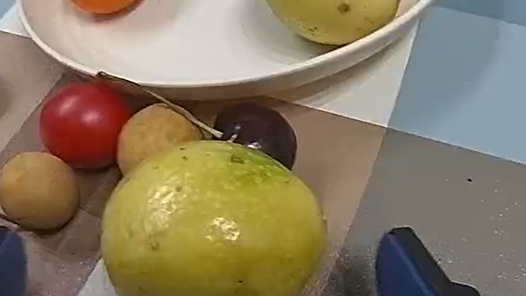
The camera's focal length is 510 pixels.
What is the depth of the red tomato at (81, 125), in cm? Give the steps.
Real size ≈ 3.0 cm
Endpoints: (65, 162), (102, 82)
Size in the image = √((102 − 65)² + (162 − 82)²) = 88 px
Distance from the camera = focal length × real size / size in the image = 510 × 3.0 / 88 = 17.4 cm
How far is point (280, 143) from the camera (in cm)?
15.6
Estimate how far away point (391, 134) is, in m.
0.171
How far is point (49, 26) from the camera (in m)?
0.224
